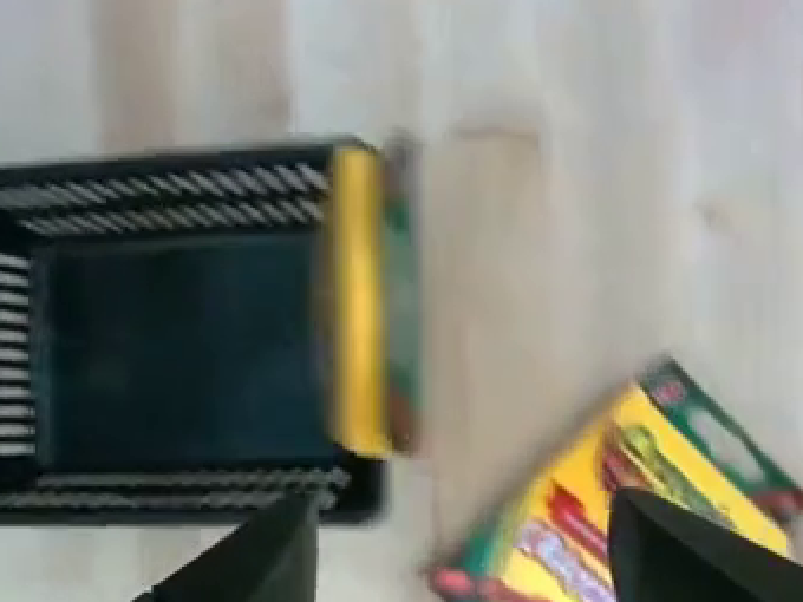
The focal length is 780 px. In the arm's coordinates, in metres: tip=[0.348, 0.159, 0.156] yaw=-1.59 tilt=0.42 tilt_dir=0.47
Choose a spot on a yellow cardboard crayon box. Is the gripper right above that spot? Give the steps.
Yellow cardboard crayon box: pixel (527, 584)
Spot straight below the gripper: (536, 467)
Gap right in the picture ≈ -0.002 m
Gap up in the picture ≈ -0.039 m
Picture right, in the arm's axes = (cos(yaw), sin(yaw)) = (cos(-1.59), sin(-1.59)) = (-0.019, -1.000)
Picture up, in the arm's axes = (-sin(yaw), cos(yaw)) = (1.000, -0.019)
Move = gap right × picture right + gap up × picture up = -0.002 × (-0.019, -1.000) + (-0.039) × (1.000, -0.019) = (-0.039, 0.003) m
Goal = tip + move = (0.348, 0.159) + (-0.039, 0.003) = (0.309, 0.162) m
Length of the move = √((-0.039)² + 0.003²) = 0.039 m
Lined up (within 0.02 m)? 0.039 ≥ 0.02, so no
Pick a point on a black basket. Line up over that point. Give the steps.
Black basket: pixel (116, 369)
Spot straight below the gripper: (536, 467)
Gap right in the picture ≈ -0.156 m
Gap up in the picture ≈ 0.035 m
Picture right, in the arm's axes = (cos(yaw), sin(yaw)) = (cos(-1.59), sin(-1.59)) = (-0.019, -1.000)
Picture up, in the arm's axes = (-sin(yaw), cos(yaw)) = (1.000, -0.019)
Move = gap right × picture right + gap up × picture up = -0.156 × (-0.019, -1.000) + 0.035 × (1.000, -0.019) = (0.038, 0.155) m
Goal = tip + move = (0.348, 0.159) + (0.038, 0.155) = (0.386, 0.314) m
Length of the move = √(0.038² + 0.155²) = 0.160 m
Lined up already (within 0.02 m)? 0.160 ≥ 0.02, so no
